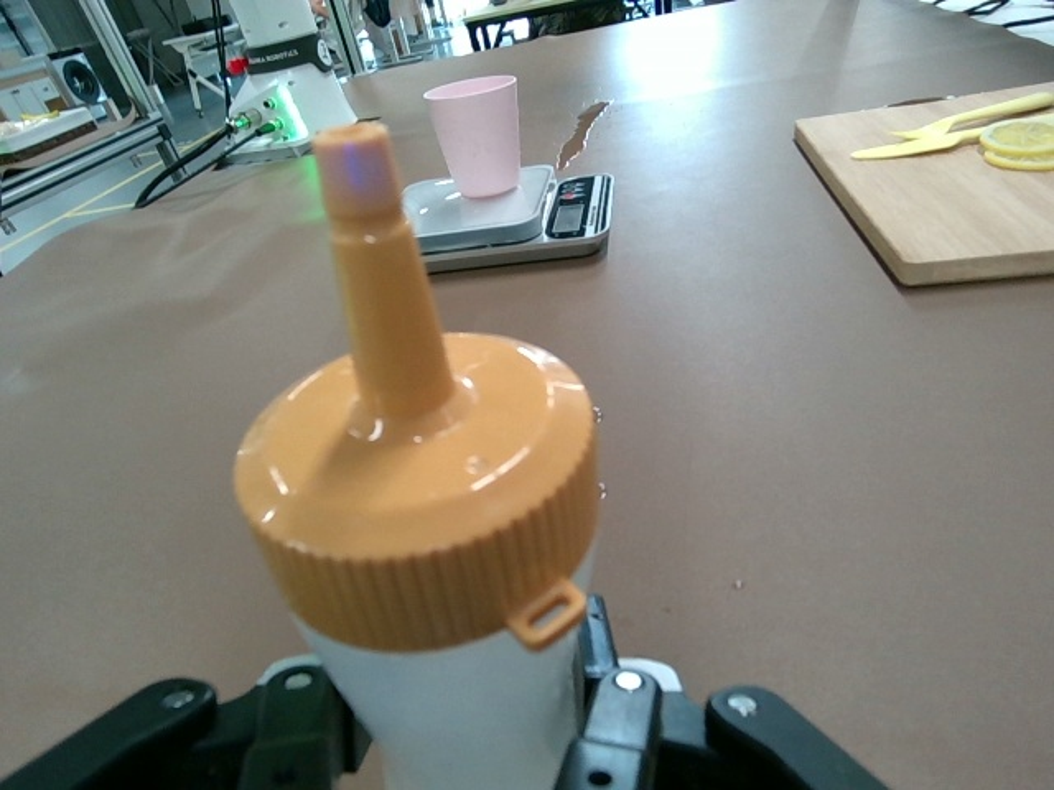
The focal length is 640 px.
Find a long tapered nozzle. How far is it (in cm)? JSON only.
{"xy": [389, 308], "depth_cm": 8.2}
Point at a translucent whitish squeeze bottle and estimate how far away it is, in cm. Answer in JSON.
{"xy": [415, 484], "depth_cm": 8.4}
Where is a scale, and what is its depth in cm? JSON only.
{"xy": [547, 221], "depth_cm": 51.9}
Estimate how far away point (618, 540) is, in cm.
27.2
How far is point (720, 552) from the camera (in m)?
0.257
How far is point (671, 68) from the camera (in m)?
1.015
